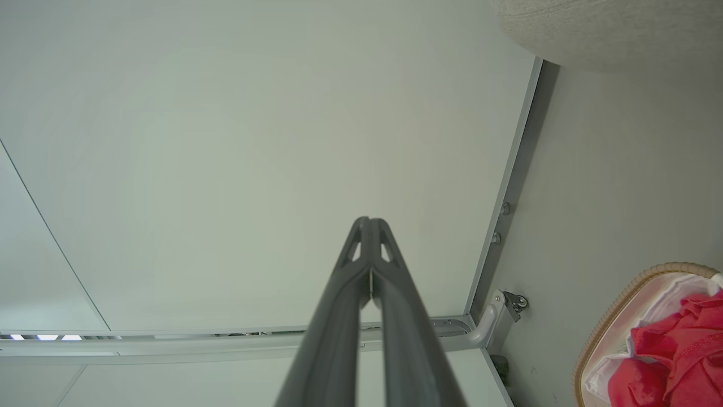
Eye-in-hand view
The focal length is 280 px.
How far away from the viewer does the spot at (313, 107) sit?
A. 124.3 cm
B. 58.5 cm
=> B. 58.5 cm
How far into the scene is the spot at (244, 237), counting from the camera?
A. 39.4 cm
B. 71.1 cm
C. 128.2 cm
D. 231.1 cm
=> B. 71.1 cm
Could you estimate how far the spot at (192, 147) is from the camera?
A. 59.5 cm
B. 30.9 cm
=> A. 59.5 cm
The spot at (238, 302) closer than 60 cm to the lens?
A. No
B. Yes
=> A. No
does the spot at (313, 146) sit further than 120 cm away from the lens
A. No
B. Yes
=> A. No
